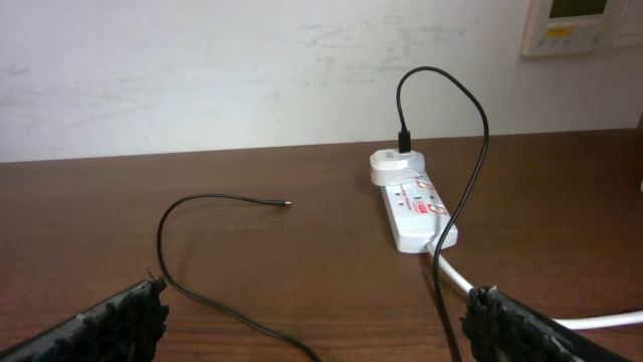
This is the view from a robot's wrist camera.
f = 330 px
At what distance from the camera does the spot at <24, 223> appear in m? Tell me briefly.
Somewhere near 0.457 metres.
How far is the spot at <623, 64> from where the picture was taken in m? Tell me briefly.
About 0.539 metres.
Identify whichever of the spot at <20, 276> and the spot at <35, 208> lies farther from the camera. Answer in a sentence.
The spot at <35, 208> lies farther out.
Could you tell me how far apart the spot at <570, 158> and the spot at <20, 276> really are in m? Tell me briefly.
Close to 0.758 metres.
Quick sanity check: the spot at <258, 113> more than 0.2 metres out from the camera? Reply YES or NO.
YES
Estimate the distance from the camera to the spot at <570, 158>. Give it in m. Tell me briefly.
0.509 metres or so.
